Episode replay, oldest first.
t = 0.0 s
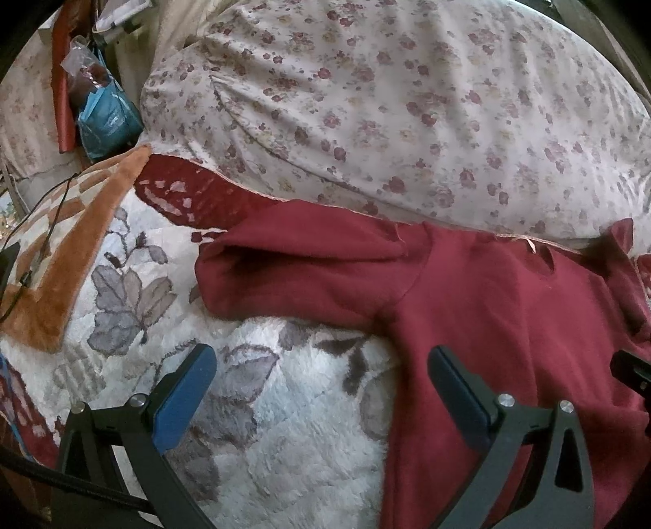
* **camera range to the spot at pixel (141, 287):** 24.5 cm
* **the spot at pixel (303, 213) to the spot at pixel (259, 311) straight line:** 11.6 cm
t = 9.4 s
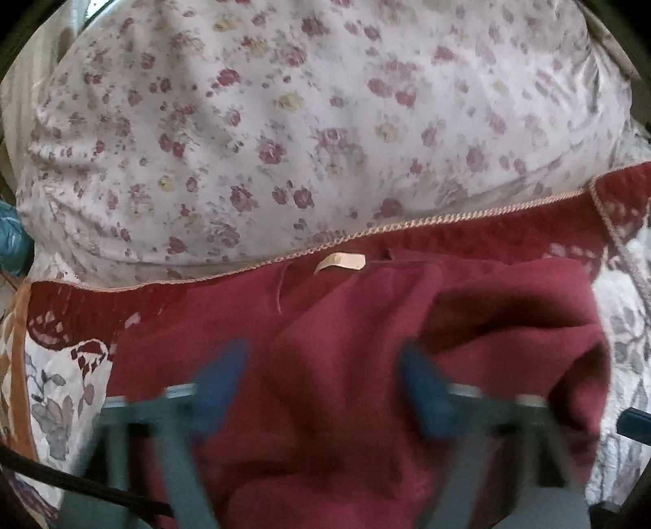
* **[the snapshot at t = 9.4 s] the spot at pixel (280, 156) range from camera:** 23.1 cm
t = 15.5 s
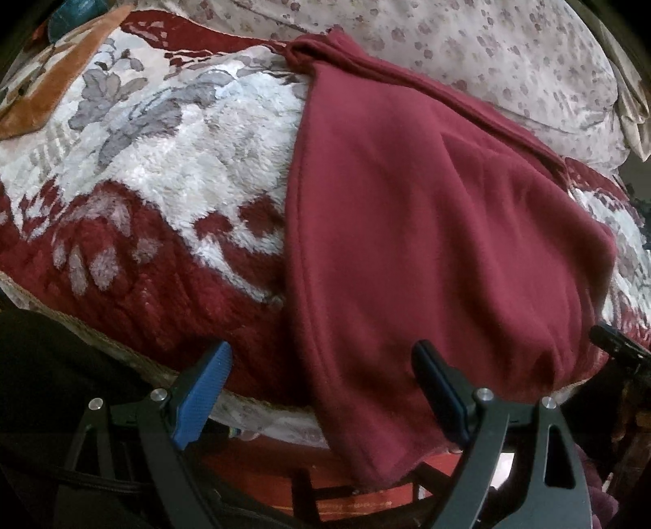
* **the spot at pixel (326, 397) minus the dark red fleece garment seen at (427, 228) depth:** -3.0 cm
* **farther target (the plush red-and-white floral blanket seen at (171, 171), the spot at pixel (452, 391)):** The plush red-and-white floral blanket seen at (171, 171)
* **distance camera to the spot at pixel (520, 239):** 13.4 cm
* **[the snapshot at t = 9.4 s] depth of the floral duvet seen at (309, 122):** 21.7 cm
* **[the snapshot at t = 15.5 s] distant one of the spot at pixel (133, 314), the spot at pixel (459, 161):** The spot at pixel (459, 161)
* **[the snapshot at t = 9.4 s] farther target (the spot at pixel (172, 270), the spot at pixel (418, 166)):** The spot at pixel (172, 270)
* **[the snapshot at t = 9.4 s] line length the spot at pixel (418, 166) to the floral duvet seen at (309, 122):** 11.9 cm
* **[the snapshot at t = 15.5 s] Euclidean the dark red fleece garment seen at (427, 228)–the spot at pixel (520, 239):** 8.2 cm
